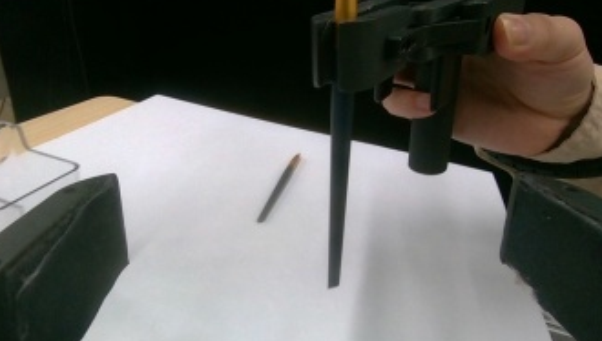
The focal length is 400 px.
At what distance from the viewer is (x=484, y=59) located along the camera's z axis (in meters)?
0.24

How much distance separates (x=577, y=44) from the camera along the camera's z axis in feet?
0.65

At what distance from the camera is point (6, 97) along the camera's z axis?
1424mm

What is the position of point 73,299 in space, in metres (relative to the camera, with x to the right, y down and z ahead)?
(-0.039, 0.022, 0.065)

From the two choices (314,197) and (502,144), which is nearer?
(502,144)

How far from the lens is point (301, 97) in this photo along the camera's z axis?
0.94 m

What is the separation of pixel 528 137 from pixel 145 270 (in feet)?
0.87

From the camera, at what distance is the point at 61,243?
61 millimetres

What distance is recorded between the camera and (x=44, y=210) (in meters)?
0.07

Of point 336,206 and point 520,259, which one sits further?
point 336,206

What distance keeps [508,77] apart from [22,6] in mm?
1262

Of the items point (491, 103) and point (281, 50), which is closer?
point (491, 103)

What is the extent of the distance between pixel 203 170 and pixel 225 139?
0.09 m

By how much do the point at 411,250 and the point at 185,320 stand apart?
202 millimetres

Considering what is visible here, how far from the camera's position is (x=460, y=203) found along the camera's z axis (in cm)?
44.7

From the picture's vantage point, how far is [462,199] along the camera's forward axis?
18.00 inches

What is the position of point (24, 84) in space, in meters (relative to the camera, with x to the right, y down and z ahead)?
(-0.829, -0.257, 1.119)

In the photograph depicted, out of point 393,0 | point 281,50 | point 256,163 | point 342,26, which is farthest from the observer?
point 281,50

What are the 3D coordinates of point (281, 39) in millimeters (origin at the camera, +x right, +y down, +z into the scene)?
(-46, -304, 909)

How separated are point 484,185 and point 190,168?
352 mm

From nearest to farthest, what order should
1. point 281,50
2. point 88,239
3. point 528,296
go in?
point 88,239
point 528,296
point 281,50

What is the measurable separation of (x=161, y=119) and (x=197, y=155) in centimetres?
11.8

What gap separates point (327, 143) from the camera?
54.2cm
